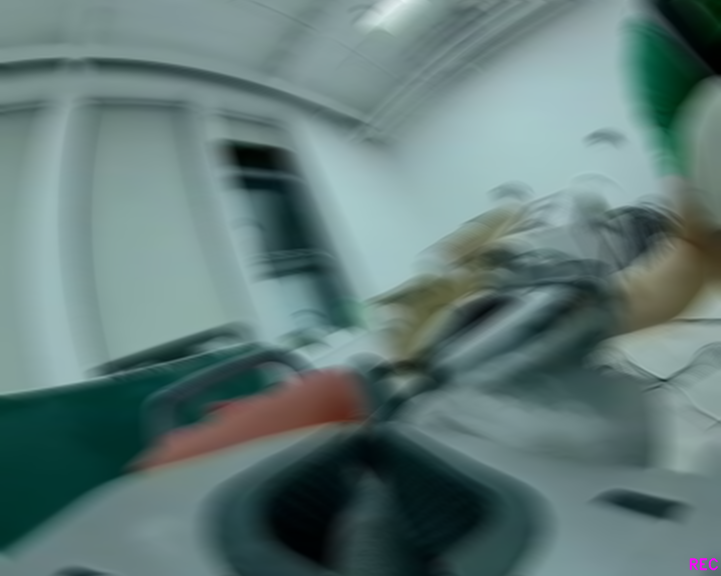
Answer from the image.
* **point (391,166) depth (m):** 3.14
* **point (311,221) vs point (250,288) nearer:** point (250,288)
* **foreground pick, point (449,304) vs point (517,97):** point (449,304)
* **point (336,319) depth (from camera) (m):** 2.09
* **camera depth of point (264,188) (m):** 2.05
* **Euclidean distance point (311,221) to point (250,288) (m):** 1.00
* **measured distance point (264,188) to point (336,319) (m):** 1.30
